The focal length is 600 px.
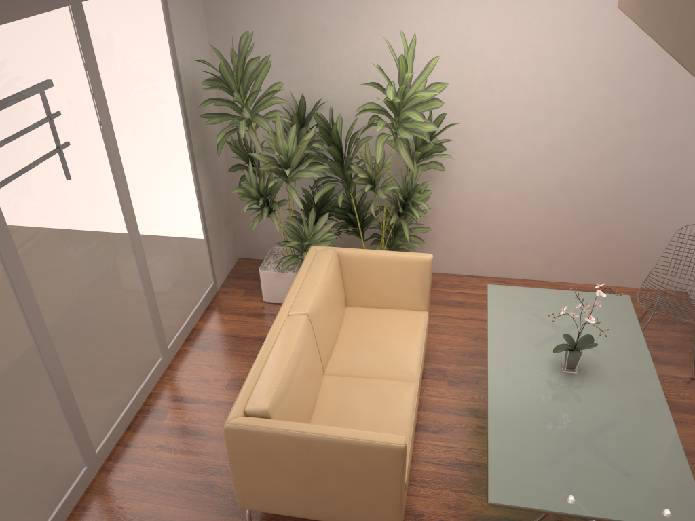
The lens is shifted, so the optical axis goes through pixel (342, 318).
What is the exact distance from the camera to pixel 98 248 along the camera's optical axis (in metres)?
3.41

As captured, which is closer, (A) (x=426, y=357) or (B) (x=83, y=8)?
(B) (x=83, y=8)

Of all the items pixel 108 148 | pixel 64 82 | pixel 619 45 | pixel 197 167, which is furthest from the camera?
pixel 197 167

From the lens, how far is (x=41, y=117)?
9.38 feet

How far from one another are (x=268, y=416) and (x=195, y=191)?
7.90ft

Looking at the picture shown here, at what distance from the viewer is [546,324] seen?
12.4 ft

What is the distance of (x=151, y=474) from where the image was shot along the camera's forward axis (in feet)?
11.8

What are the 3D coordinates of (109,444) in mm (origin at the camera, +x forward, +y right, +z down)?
(3708, -1446, 776)

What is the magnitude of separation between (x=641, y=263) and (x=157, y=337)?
3.90m

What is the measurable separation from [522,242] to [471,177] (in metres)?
0.73

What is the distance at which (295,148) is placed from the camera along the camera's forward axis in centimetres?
428

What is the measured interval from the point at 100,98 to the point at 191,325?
1.93m

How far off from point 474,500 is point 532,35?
315 cm

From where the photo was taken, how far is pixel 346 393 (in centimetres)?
352

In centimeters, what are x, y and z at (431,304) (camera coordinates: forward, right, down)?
(499, 73, -12)

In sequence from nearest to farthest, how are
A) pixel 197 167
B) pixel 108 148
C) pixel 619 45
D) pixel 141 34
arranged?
pixel 108 148, pixel 141 34, pixel 619 45, pixel 197 167

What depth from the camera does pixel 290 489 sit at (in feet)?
9.81

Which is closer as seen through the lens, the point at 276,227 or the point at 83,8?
the point at 83,8

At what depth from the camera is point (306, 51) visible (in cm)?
451

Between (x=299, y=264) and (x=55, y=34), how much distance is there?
8.27 ft

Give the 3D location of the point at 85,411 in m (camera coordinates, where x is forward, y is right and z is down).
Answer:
(3.43, -1.48, 0.53)

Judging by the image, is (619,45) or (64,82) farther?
(619,45)

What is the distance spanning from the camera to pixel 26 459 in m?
2.97
